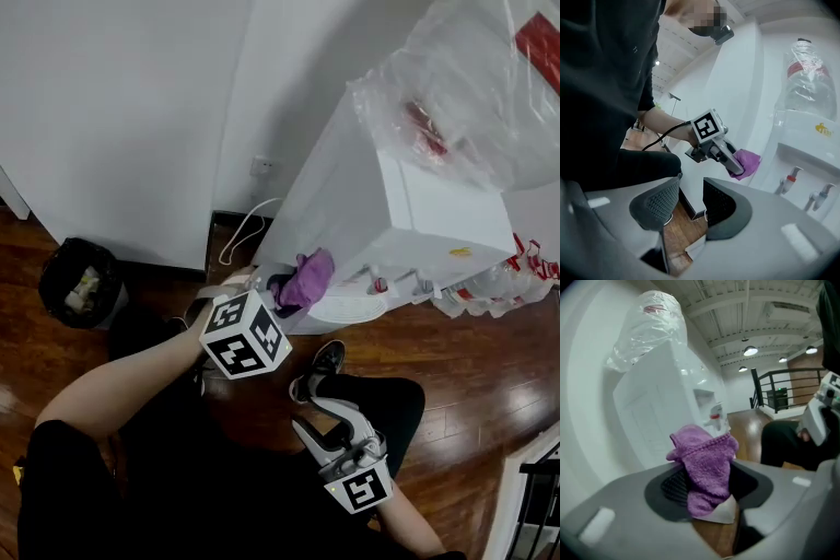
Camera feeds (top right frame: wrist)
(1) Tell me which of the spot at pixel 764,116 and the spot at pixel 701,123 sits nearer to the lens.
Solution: the spot at pixel 701,123
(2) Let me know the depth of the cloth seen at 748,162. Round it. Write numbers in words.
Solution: nine inches
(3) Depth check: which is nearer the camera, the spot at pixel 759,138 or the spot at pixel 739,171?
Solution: the spot at pixel 739,171
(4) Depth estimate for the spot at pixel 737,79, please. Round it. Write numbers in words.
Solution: twenty-two inches
